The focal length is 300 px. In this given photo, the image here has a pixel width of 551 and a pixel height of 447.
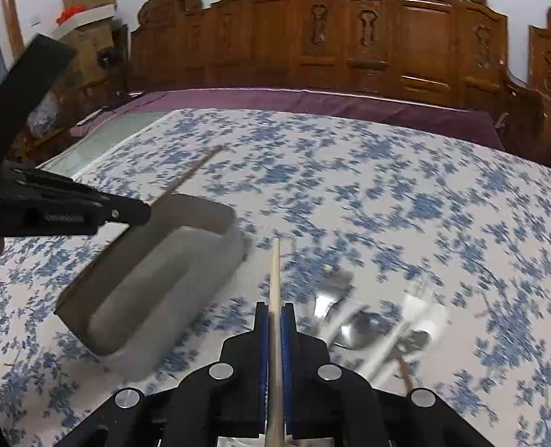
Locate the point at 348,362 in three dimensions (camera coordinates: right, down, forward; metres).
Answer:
(0.063, 0.119, 0.234)

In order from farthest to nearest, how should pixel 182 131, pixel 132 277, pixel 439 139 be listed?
1. pixel 182 131
2. pixel 439 139
3. pixel 132 277

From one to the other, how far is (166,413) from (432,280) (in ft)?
0.98

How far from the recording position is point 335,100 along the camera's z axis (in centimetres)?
107.5

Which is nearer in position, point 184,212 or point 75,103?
point 184,212

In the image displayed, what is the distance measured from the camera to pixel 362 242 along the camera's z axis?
34.2cm

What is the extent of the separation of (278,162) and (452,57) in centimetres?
98.7

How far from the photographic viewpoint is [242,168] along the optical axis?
19.94 inches

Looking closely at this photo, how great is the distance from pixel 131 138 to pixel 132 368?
2.150ft

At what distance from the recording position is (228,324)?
27.7 centimetres

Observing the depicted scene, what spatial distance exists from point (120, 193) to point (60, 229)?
1.332 ft

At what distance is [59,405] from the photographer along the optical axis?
203 mm

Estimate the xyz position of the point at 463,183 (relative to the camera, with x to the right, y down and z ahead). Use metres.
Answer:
(0.306, -0.070, 0.419)

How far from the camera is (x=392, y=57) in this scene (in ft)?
3.38

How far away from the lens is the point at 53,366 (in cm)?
23.9

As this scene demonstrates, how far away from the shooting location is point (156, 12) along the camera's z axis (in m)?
1.42

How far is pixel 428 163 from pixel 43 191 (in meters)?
0.53

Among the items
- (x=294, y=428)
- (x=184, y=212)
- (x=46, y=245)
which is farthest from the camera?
(x=46, y=245)

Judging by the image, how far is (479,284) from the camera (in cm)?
27.3

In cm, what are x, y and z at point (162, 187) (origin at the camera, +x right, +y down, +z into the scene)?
(-19.1, -6.2, 48.3)

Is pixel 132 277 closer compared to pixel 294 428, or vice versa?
pixel 294 428

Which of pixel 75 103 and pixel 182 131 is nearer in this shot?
pixel 182 131

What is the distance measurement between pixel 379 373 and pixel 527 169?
1.760ft
